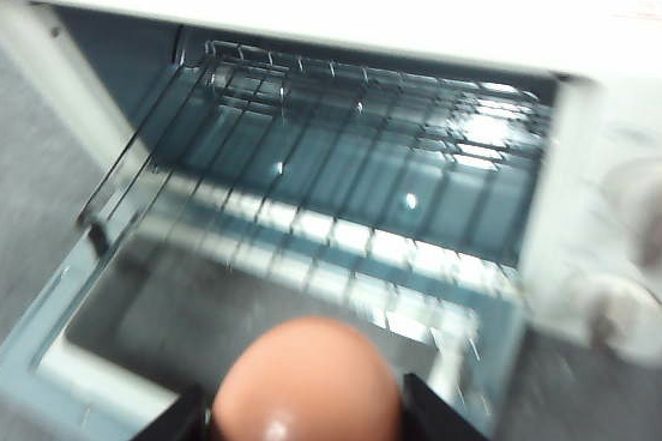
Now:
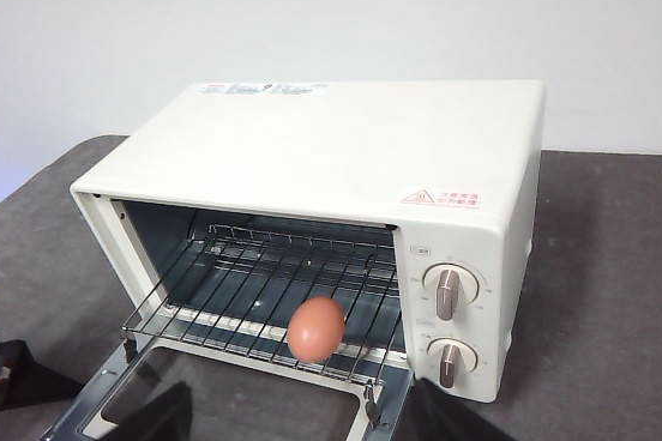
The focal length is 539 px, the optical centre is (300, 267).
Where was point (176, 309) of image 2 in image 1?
[166, 176]
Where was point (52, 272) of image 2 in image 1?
[3, 106]
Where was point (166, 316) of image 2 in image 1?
[151, 187]
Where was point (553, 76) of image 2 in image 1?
out of view
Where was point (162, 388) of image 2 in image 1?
[153, 289]
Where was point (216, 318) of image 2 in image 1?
[226, 192]
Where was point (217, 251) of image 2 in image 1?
[221, 81]
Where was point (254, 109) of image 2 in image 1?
out of view
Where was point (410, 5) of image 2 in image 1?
out of view
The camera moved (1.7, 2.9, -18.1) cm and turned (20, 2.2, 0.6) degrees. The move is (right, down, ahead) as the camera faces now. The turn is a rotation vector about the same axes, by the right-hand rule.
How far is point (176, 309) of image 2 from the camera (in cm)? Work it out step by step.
Same point in image 1: (166, 176)
Lens distortion: small
Without the rotation = (166, 176) rotated by (-20, -2.2, -0.6) degrees = (143, 368)
Shift in y = 368 − 309 = 59 px
Pixels from centre = 368 − 267 = 101 px
Depth = (focal length × move down − pixels from centre × move ahead) ÷ shift = (539 × 2.9 − 101 × (-18.1)) ÷ 59 = (1563.1 − (-1828.1)) ÷ 59 = 3391.2 ÷ 59 = 57.5 cm
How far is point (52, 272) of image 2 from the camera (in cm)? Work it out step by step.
Same point in image 1: (3, 106)
Lens distortion: small
Without the rotation = (3, 106) rotated by (-20, -2.2, -0.6) degrees = (-13, 301)
Shift in x = -13 − 52 = -65 px
Pixels from centre = -13 − 300 = -313 px
Depth = (focal length × move right − pixels from centre × move ahead) ÷ shift = (539 × 1.7 − (-313) × (-18.1)) ÷ (-65) = (916.3 − 5665.3) ÷ (-65) = -4749 ÷ (-65) = 73.1 cm
